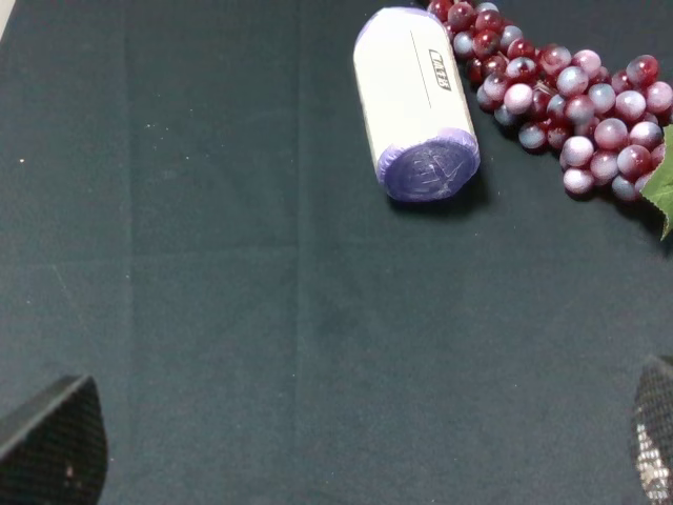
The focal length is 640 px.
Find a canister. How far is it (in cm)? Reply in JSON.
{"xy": [412, 100], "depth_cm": 38.4}
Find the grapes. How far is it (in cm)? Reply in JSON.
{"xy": [568, 100], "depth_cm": 40.3}
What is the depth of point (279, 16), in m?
0.513
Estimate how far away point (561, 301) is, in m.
0.384
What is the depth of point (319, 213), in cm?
41.7
